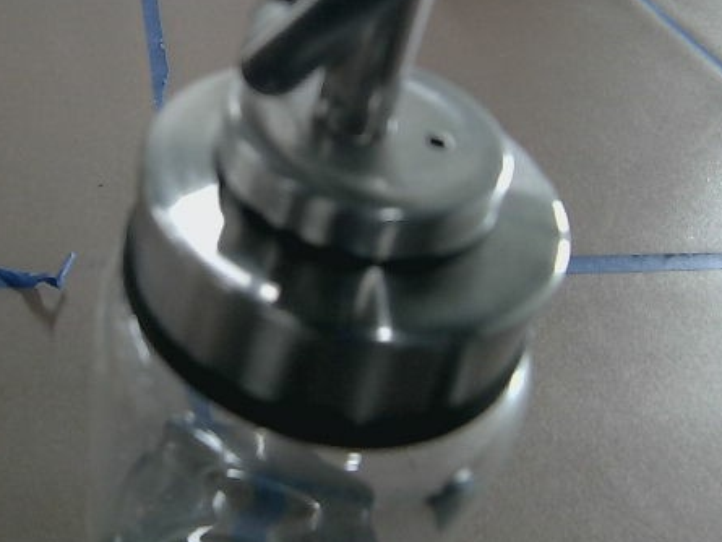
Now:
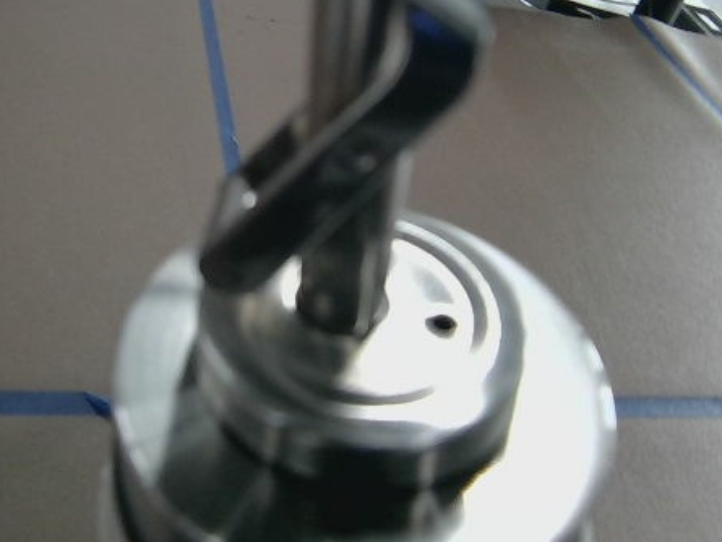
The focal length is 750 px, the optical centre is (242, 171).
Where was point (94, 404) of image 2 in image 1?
[6, 278]
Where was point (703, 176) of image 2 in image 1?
[637, 67]
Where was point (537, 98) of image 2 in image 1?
[474, 3]
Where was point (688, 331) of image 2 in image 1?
[612, 201]
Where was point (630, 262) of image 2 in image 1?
[557, 143]
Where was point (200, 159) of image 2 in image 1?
[125, 64]
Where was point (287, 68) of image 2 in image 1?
out of view
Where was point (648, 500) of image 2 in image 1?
[561, 345]
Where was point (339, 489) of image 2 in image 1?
moved
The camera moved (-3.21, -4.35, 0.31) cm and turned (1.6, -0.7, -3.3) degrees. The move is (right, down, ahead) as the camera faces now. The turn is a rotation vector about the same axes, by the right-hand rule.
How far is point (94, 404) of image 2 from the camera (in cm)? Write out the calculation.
Match in image 1: (6, 278)
Lens distortion: small
Without the rotation = (6, 278) rotated by (-1.6, 0.7, 3.3) degrees = (9, 285)
Parallax in y = 285 - 404 = -119 px
Pixels from centre = 285 - 171 = 114 px
Depth = (focal length × move down - pixels from centre × move ahead) / parallax = (750 × (-4.35) - 114 × 0.31) / (-119) = (-3262.5 - 35.34) / (-119) = -3297.84 / (-119) = 27.7 cm
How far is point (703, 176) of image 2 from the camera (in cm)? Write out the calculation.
Match in image 1: (637, 67)
Lens distortion: small
Without the rotation = (637, 67) rotated by (-1.6, 0.7, 3.3) degrees = (652, 111)
Parallax in y = 111 - 176 = -65 px
Pixels from centre = 111 - 171 = -60 px
Depth = (focal length × move down - pixels from centre × move ahead) / parallax = (750 × (-4.35) - (-60) × 0.31) / (-65) = (-3262.5 - (-18.6)) / (-65) = -3243.9 / (-65) = 49.9 cm
